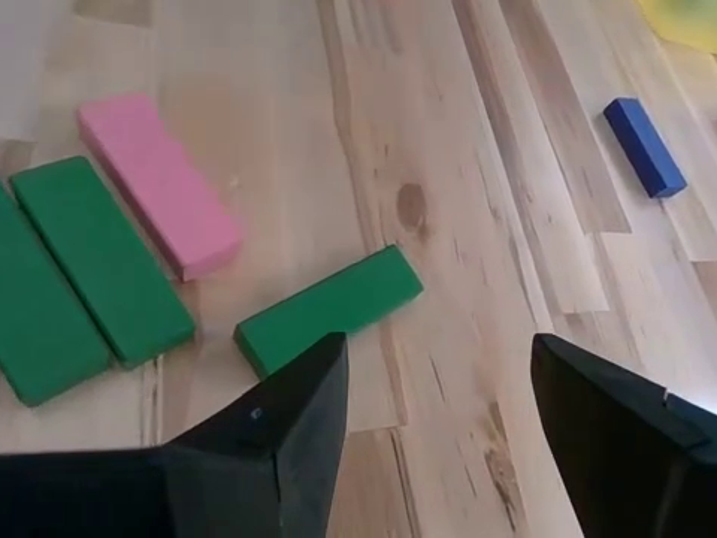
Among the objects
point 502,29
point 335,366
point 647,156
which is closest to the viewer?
point 335,366

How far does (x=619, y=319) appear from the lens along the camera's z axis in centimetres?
25.1

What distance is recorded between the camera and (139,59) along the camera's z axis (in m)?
0.225

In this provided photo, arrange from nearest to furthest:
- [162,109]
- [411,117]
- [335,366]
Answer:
[335,366] < [162,109] < [411,117]

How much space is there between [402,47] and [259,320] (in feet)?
0.655

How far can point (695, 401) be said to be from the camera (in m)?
0.243

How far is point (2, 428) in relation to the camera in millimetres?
153

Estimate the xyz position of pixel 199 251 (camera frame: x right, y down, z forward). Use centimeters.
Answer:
(-5.6, -0.6, 17.9)

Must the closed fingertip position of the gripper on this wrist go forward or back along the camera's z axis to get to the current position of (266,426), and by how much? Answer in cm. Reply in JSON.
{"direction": "back", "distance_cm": 4.2}

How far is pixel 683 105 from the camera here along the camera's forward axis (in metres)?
0.381

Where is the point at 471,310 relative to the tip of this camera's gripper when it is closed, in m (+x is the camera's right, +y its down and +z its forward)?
(0.031, 0.001, 0.115)

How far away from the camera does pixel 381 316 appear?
193 mm

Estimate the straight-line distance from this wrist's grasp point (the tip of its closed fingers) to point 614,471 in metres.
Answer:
0.043

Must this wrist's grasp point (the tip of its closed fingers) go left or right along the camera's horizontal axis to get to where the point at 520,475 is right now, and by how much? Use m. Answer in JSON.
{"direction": "right", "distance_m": 0.045}

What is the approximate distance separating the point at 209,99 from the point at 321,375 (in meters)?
0.184

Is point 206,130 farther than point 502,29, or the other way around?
point 502,29

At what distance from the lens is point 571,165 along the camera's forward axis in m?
0.295

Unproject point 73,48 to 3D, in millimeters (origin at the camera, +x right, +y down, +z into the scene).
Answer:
(-120, -93, 217)

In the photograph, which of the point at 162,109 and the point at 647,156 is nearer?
the point at 162,109

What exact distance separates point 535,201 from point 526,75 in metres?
0.107

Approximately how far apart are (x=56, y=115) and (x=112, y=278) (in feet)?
0.269

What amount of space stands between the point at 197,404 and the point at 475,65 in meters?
0.258

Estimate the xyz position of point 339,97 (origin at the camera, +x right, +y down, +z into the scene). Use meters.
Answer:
(-0.009, -0.089, 0.254)

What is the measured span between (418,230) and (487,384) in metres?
0.079

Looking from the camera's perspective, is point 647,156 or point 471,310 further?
point 647,156

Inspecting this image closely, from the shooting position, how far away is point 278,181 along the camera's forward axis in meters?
0.220

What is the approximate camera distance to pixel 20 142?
19.2 cm
